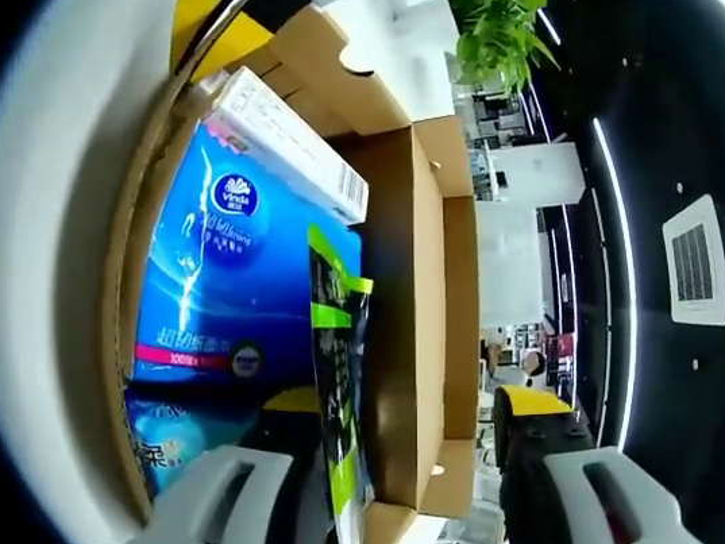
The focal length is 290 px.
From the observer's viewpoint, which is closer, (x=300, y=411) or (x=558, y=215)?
(x=300, y=411)

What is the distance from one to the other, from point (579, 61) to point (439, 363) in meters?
5.30

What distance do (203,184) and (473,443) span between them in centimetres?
32.4

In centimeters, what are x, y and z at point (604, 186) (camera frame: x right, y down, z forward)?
(366.6, -130.8, 305.0)

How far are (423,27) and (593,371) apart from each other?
531.1cm

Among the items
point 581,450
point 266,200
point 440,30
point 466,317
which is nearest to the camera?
point 581,450

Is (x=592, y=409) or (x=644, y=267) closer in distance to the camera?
(x=644, y=267)

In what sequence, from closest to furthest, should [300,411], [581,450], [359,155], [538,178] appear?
[581,450]
[300,411]
[359,155]
[538,178]

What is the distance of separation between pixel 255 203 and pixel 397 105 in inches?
4.99

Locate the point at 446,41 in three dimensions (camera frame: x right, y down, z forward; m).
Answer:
(0.156, -0.491, 0.436)

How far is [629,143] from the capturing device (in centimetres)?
206.1

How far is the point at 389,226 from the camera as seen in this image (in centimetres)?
18.6

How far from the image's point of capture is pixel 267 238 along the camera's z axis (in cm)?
11.6

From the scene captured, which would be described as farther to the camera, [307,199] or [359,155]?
[359,155]

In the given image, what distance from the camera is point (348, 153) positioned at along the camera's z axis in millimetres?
205

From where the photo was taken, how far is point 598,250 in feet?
11.61

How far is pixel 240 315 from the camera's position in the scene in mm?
100

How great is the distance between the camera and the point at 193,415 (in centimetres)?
8.1

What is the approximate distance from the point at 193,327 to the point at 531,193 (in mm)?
5629

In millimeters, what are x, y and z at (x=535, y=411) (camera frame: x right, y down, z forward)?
(59, 51, 78)

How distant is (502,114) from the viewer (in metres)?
4.56

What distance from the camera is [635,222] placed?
7.542 feet

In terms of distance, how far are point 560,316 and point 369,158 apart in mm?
5249
